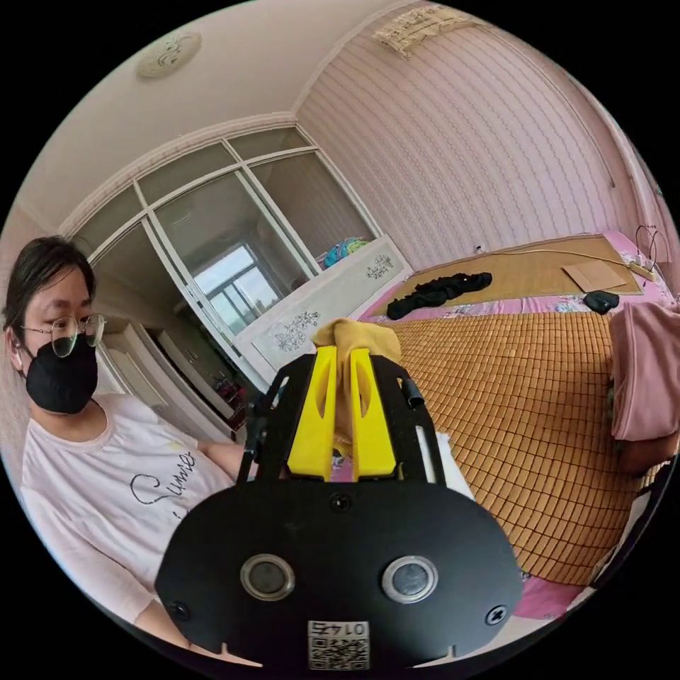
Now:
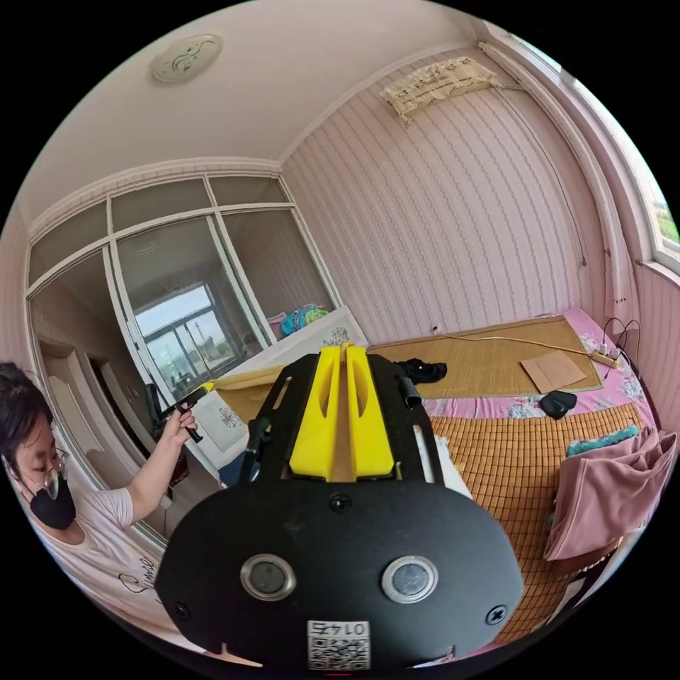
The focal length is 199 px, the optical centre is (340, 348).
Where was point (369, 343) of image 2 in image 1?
[413, 270]
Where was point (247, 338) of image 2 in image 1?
[292, 271]
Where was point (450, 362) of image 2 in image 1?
[494, 272]
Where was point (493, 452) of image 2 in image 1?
[542, 340]
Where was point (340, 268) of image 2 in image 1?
[375, 199]
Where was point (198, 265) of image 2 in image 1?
[237, 213]
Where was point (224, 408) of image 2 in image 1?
[276, 334]
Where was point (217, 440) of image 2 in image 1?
[270, 365]
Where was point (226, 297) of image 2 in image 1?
[267, 236]
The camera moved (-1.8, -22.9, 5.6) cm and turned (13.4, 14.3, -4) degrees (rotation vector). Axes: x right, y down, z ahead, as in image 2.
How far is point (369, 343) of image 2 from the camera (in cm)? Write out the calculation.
Same point in image 1: (413, 270)
Lens distortion: too large to triangulate
Depth by eye ~ 206.2 cm
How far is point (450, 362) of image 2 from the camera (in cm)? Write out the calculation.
Same point in image 1: (494, 272)
Lens distortion: too large to triangulate
Depth by eye ~ 115.1 cm
